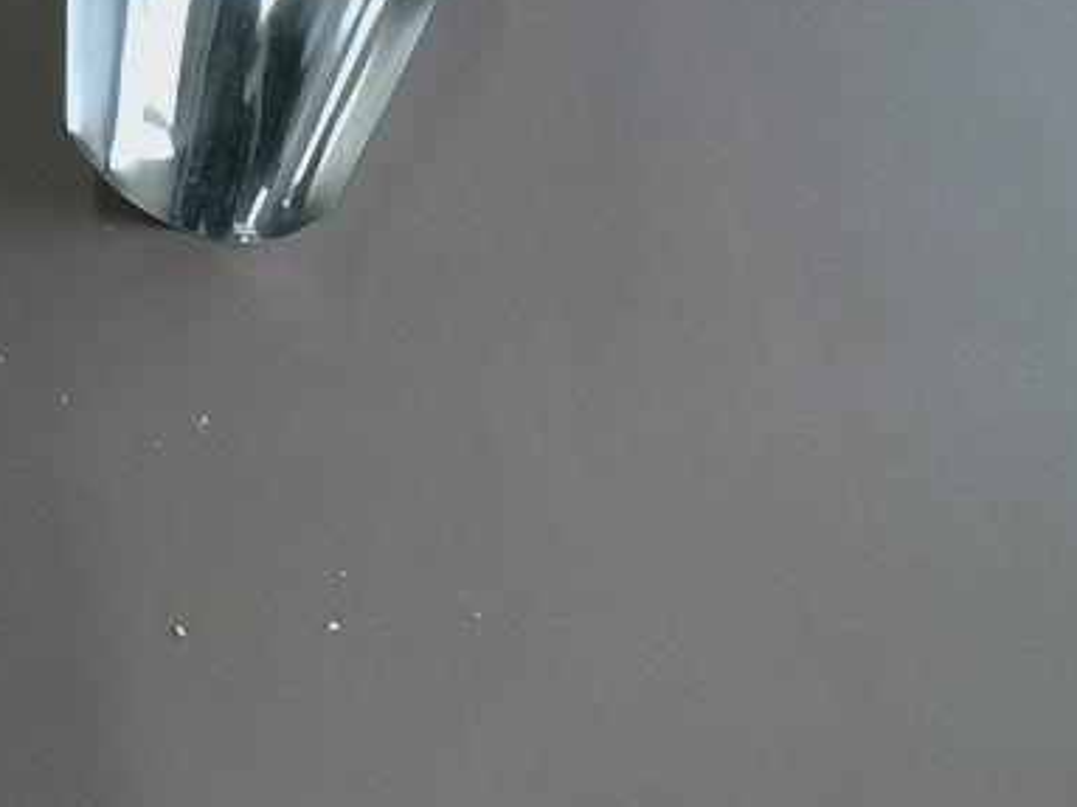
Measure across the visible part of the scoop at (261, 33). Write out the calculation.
Actual size ≈ 8.5 cm
Edge pixels: (66, 33), (420, 33)
Size in pixels = 420 − 66 = 354 px
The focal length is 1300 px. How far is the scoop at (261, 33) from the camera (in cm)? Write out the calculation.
Distance from the camera = focal length × actual size ÷ size in pixels = 1300 × 8.5 ÷ 354 = 31.2 cm
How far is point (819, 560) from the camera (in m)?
0.341
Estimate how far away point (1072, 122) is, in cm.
34.0
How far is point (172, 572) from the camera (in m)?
0.334
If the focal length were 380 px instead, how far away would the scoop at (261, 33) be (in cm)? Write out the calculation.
Distance from the camera = focal length × actual size ÷ size in pixels = 380 × 8.5 ÷ 354 = 9.1 cm
